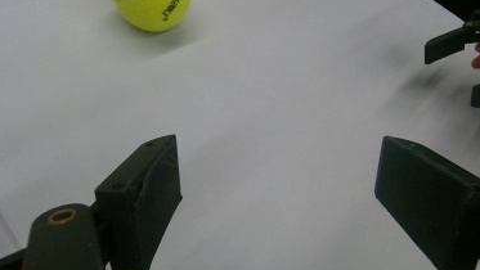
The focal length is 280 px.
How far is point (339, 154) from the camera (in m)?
0.24
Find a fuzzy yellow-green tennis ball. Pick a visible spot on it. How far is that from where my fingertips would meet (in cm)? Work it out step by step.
Where the fingertips would meet: at (274, 154), depth ≈ 11.2 cm
Fuzzy yellow-green tennis ball: at (153, 12), depth ≈ 21.9 cm
Forward = object depth - fingertip depth = 21.9 - 11.2 = 10.7 cm
Right of the fingertips ≈ -8.6 cm
Down from the fingertips ≈ -11.0 cm
Distance = √(forward² + right² + down²) = √(10.7² + (-8.6)² + (-11.0)²) = 17.6 cm
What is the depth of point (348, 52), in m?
0.32
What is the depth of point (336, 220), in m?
0.21
